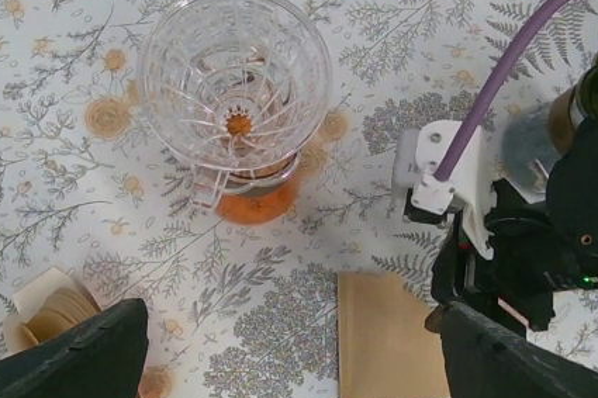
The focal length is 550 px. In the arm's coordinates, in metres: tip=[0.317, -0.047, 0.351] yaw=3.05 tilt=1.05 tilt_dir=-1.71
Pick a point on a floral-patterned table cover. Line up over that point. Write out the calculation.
Floral-patterned table cover: pixel (3, 161)
Where the gripper would land: (261, 334)
Offset right in the picture ≈ -0.232 m
Offset up in the picture ≈ 0.148 m
Picture right, in the arm's axes = (cos(yaw), sin(yaw)) = (cos(3.05), sin(3.05)) = (-0.996, 0.091)
Picture up, in the arm's axes = (-sin(yaw), cos(yaw)) = (-0.091, -0.996)
Move = offset right × picture right + offset up × picture up = -0.232 × (-0.996, 0.091) + 0.148 × (-0.091, -0.996) = (0.218, -0.169) m
New position = tip + move = (0.317, -0.047) + (0.218, -0.169) = (0.535, -0.216) m
Distance to move = √(0.218² + (-0.169)²) = 0.276 m
Lined up already (within 0.02 m)? 0.276 ≥ 0.02, so no
